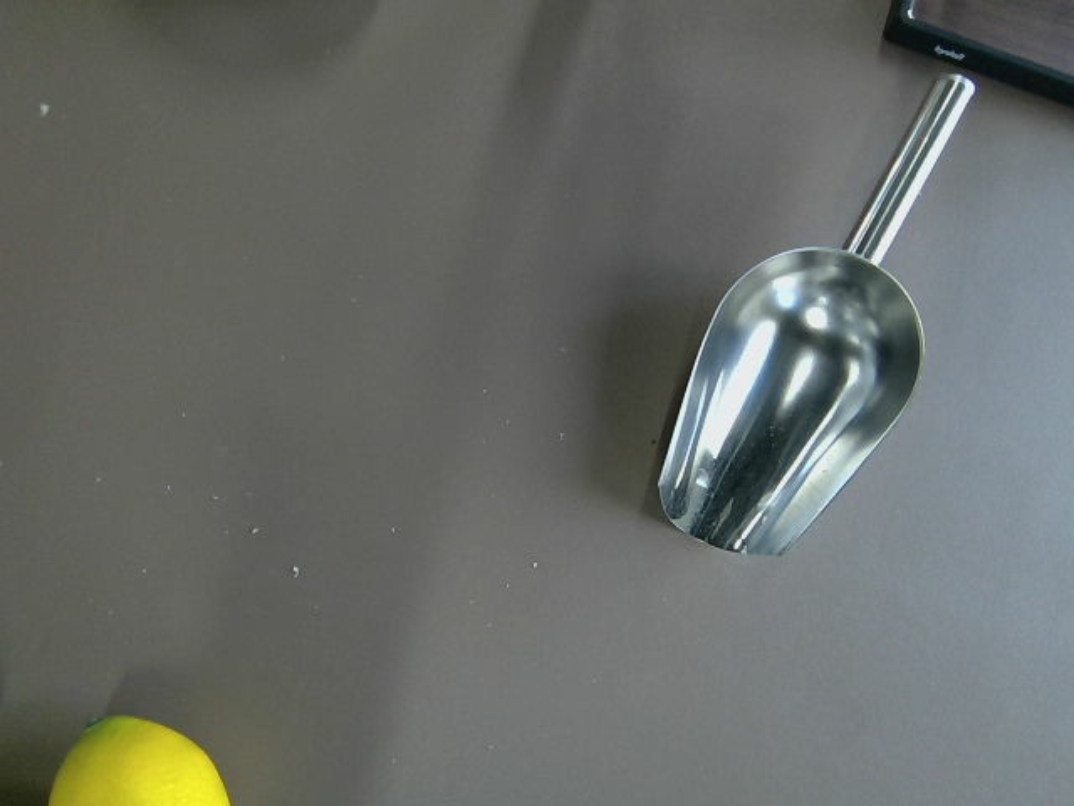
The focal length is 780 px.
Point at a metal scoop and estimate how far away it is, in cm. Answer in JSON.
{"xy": [808, 365], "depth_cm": 36.6}
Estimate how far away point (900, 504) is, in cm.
38.5
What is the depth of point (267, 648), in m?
0.364
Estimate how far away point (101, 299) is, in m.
0.373
